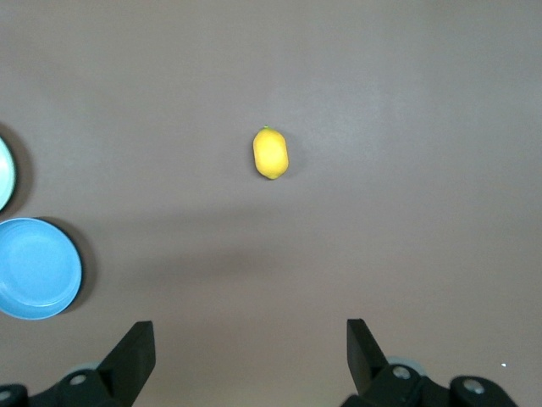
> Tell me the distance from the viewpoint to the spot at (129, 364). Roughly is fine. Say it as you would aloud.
twelve centimetres
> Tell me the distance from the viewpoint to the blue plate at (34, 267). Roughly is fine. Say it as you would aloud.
sixty-four centimetres
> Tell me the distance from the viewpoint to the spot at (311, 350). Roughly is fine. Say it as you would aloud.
sixty-five centimetres
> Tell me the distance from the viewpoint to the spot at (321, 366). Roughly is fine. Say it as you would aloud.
sixty-six centimetres
